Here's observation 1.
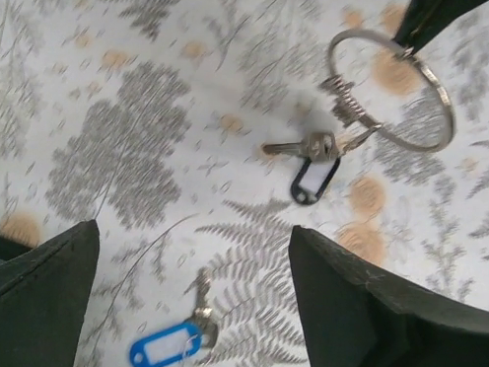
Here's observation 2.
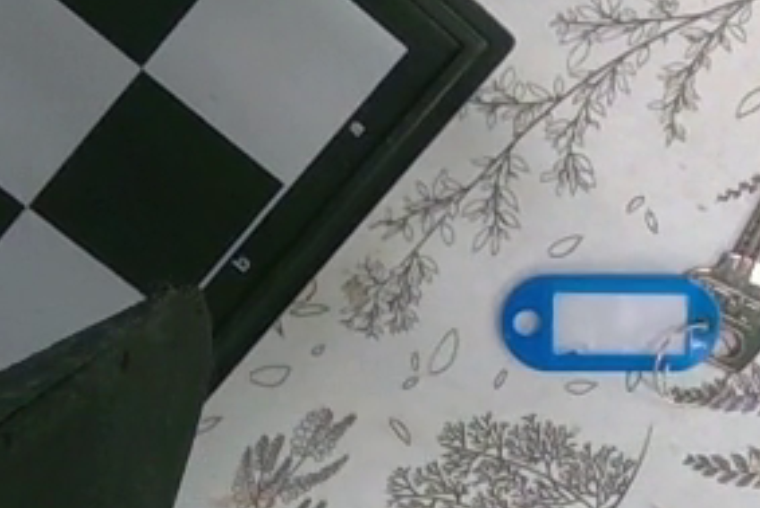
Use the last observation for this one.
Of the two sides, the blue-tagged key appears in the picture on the right.
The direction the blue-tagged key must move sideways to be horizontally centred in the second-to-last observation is right.
